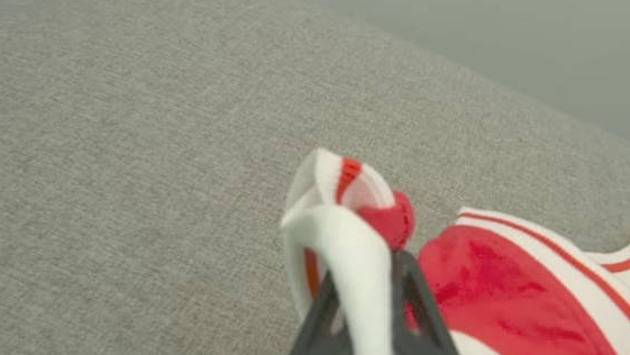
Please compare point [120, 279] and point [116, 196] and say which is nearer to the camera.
Point [120, 279]
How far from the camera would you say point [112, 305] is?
16.3 centimetres
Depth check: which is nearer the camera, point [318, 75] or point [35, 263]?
Point [35, 263]
